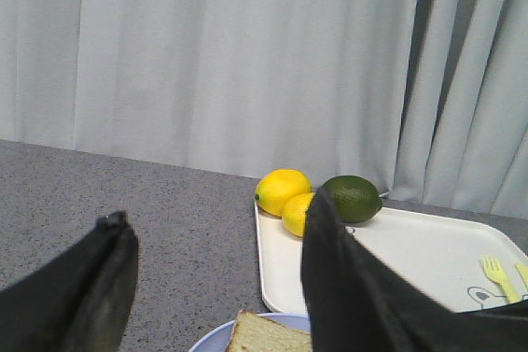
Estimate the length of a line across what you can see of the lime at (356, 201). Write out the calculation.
True size ≈ 7.0 cm
Endpoints: (342, 175), (367, 219)
Size in pixels = sqrt((367 - 342)^2 + (219 - 175)^2) = 51 px
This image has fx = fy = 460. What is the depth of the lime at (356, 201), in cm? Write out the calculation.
Distance = focal length * true size / size in pixels = 460 * 7.0 / 51 = 63.1 cm
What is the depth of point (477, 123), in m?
0.73
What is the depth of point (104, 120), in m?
0.73
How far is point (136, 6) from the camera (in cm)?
67.1
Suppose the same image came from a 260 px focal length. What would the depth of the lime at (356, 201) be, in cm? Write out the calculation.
Distance = focal length * true size / size in pixels = 260 * 7.0 / 51 = 35.7 cm
